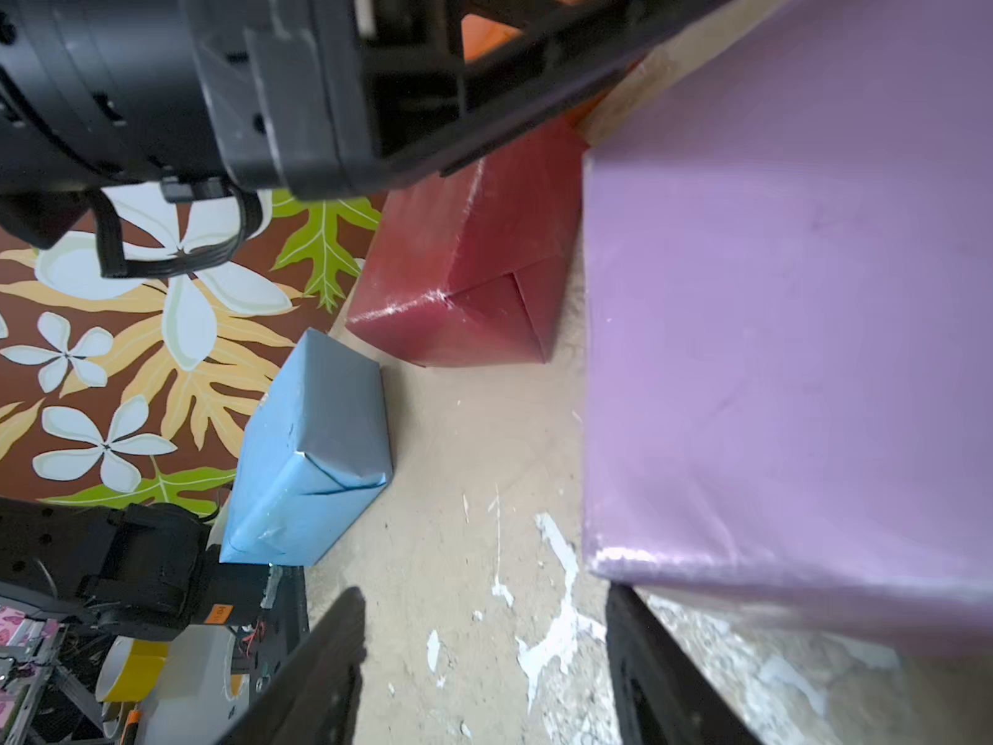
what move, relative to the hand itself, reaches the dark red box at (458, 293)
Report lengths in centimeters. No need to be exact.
left by 1, up by 3, forward by 14

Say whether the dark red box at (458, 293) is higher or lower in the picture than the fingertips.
higher

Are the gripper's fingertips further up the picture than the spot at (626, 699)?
yes

